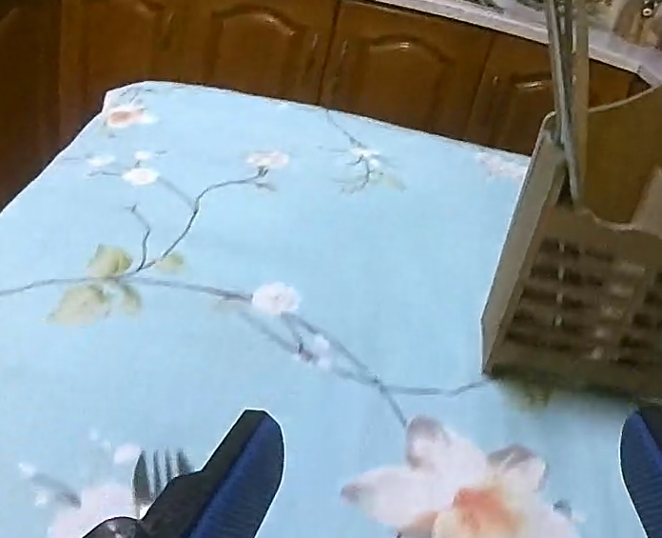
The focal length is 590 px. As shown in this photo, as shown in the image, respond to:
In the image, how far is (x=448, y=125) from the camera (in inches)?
52.99

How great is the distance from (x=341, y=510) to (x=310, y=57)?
3.953 ft

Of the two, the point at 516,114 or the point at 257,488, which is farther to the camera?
the point at 516,114

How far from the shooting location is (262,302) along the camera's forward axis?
0.358m

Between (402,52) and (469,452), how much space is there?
3.757 ft

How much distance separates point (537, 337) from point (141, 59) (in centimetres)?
130.6

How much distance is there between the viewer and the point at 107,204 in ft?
1.369

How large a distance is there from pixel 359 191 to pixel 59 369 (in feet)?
0.952

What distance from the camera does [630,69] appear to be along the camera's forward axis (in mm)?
1191

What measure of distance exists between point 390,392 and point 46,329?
0.650 ft

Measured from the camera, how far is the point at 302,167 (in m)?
0.513

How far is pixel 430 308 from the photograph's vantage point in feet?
1.247

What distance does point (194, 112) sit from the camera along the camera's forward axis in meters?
0.573

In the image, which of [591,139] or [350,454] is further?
[591,139]

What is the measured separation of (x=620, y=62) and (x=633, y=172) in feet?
3.585

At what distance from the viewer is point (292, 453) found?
271mm

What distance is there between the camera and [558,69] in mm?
245

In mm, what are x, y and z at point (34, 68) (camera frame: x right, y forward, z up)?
(-748, 1255, 476)

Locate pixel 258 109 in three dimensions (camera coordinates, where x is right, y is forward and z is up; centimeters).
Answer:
(-8.1, 60.6, 16.7)

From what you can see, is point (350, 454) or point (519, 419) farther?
point (519, 419)

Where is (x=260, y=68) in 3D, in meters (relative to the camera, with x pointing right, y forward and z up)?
(-0.179, 1.327, 0.467)

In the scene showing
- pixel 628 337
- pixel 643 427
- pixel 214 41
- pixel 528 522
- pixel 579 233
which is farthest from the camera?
pixel 214 41

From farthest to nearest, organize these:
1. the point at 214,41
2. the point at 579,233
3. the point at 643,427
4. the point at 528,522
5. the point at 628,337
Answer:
1. the point at 214,41
2. the point at 628,337
3. the point at 579,233
4. the point at 528,522
5. the point at 643,427
